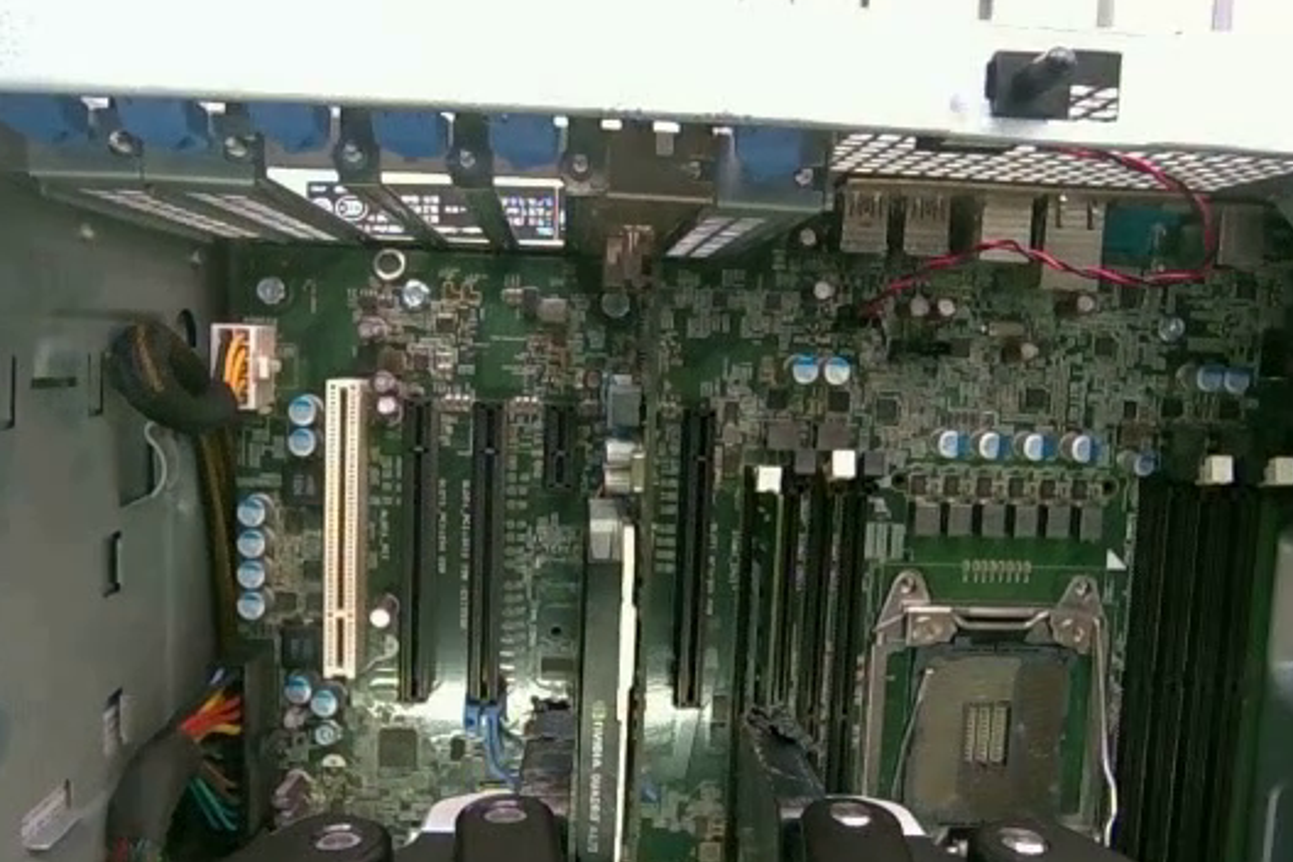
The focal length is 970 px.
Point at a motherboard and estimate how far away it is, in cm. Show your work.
Pixel: (478, 547)
Endpoints: (243, 636), (1135, 591)
Apparent span = √((1135 − 243)² + (636 − 591)²) = 893 px
True span ≈ 27.5 cm
Distance from the camera = focal length × true span ÷ apparent span = 970 × 27.5 ÷ 893 = 29.9 cm
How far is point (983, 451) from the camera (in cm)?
28.6
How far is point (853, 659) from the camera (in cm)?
29.4
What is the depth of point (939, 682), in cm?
29.8
